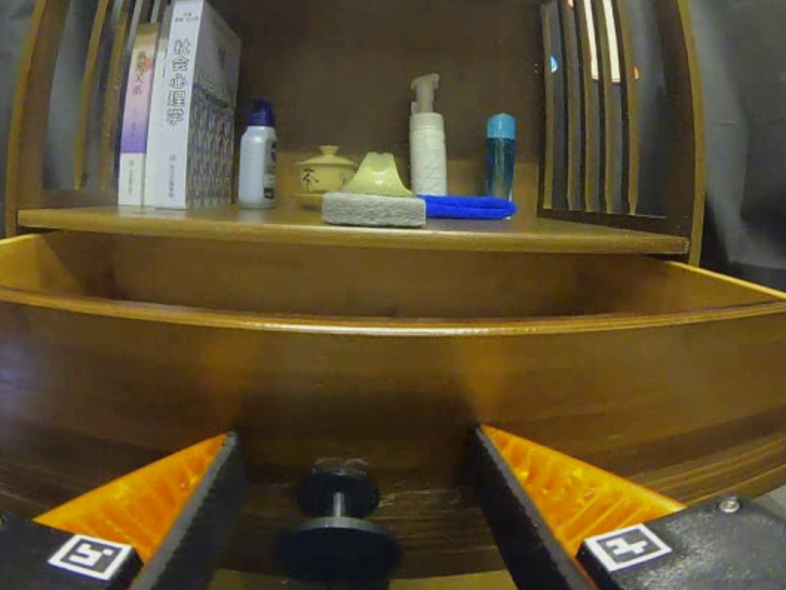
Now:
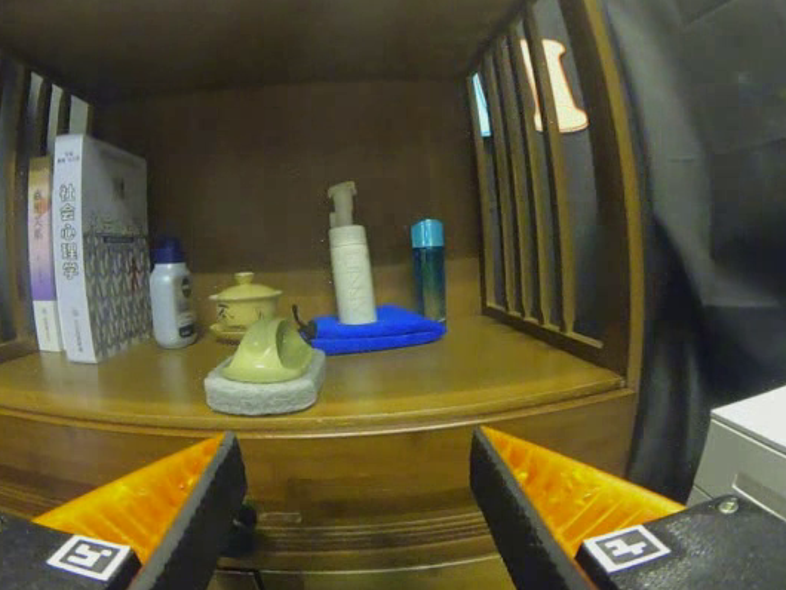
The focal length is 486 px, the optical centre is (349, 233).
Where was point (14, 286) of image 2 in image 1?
[104, 140]
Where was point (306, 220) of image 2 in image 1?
[385, 110]
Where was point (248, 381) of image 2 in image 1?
[371, 193]
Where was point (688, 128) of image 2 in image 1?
[731, 94]
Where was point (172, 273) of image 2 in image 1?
[264, 135]
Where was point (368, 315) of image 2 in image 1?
[441, 192]
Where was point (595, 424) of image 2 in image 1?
[660, 273]
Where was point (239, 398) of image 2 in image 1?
[362, 206]
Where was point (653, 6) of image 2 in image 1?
out of view
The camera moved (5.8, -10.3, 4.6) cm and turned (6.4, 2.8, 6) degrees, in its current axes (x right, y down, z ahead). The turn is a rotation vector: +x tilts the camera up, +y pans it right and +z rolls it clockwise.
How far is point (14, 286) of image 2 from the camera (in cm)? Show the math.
Match in image 1: (104, 140)
Lens distortion: too large to triangulate
Depth ≈ 42.4 cm
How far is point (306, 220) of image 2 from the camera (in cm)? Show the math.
Match in image 1: (385, 110)
Lens distortion: too large to triangulate
Depth ≈ 64.8 cm
